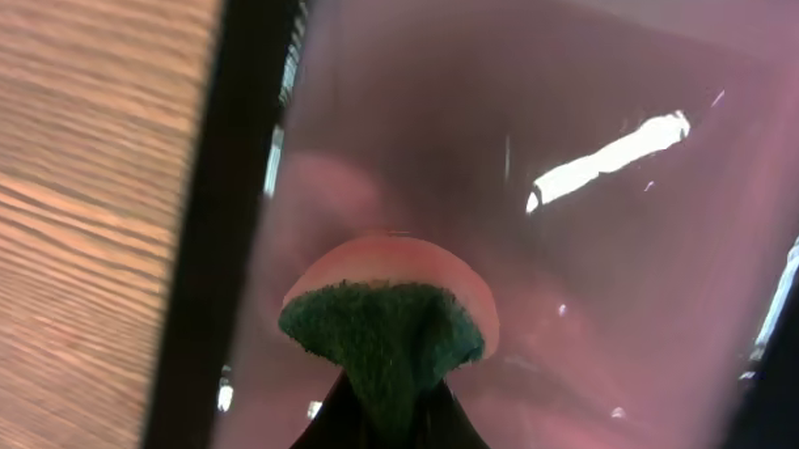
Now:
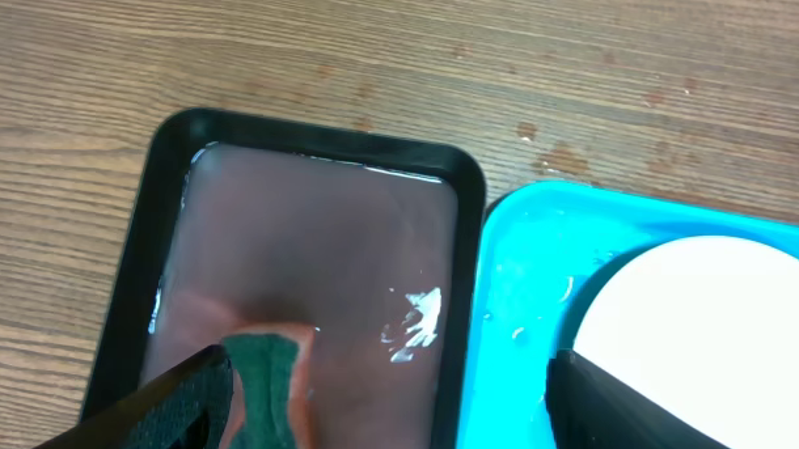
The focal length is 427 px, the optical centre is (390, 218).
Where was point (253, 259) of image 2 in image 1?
[423, 129]
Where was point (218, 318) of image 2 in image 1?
[358, 225]
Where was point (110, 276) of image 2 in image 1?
[192, 136]
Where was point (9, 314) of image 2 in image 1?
[65, 179]
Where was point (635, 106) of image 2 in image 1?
out of view
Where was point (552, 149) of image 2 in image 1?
out of view
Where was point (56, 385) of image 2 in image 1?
[134, 286]
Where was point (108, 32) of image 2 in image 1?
out of view
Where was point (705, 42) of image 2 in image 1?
out of view
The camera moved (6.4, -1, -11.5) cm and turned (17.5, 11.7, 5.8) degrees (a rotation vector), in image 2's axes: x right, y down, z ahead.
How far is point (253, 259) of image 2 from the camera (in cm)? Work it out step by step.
Same point in image 1: (423, 129)
Lens distortion: small
Corrected for the turn = (423, 129) rotated by (-17.5, -11.7, -5.8) degrees = (333, 263)
Shift in x = 333 − 253 = 80 px
Pixels from centre = 333 − 390 = -57 px
Depth = (focal length × move right − pixels from centre × move ahead) / shift = (427 × 6.4 − (-57) × (-11.5)) / 80 = (2732.8 − 655.5) / 80 = 2077.3 / 80 = 26.0 cm
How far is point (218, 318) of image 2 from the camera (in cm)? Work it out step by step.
Same point in image 1: (358, 225)
Lens distortion: small
Corrected for the turn = (358, 225) rotated by (-17.5, -11.7, -5.8) degrees = (271, 372)
Shift in y = 372 − 318 = 54 px
Pixels from centre = 372 − 218 = 154 px
Depth = (focal length × move down − pixels from centre × move ahead) / shift = (427 × (-1) − 154 × (-11.5)) / 54 = (-427 − (-1771)) / 54 = 1344 / 54 = 24.9 cm
